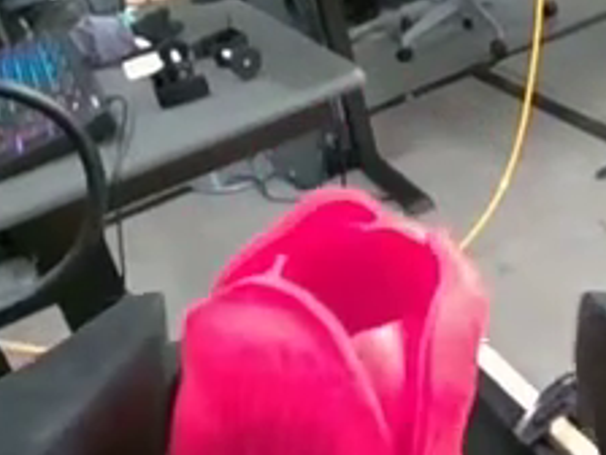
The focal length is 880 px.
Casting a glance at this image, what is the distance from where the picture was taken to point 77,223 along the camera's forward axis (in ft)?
3.120

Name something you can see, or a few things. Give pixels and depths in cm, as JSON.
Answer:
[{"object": "red tulip", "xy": [323, 410], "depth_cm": 8.3}]

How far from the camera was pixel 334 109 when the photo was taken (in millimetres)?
1019

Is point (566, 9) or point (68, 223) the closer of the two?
point (68, 223)

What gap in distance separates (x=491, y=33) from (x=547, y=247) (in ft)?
4.498

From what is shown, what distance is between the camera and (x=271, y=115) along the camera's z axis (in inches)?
38.80

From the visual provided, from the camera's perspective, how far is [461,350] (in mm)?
90

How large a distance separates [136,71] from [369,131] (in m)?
1.787

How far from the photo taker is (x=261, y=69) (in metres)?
1.089

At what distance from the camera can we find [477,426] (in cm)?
69.3

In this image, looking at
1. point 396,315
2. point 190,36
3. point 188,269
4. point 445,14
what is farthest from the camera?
point 445,14

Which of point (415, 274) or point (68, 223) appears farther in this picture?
point (68, 223)

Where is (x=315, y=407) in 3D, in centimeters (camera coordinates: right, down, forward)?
(0.1, 1.7, 8.3)

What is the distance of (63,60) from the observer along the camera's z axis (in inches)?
47.51

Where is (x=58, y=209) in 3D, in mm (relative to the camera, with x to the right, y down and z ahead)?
(-258, -19, 932)

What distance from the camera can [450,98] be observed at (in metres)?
3.214

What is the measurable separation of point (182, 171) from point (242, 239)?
1.777m

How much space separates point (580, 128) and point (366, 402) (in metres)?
2.869
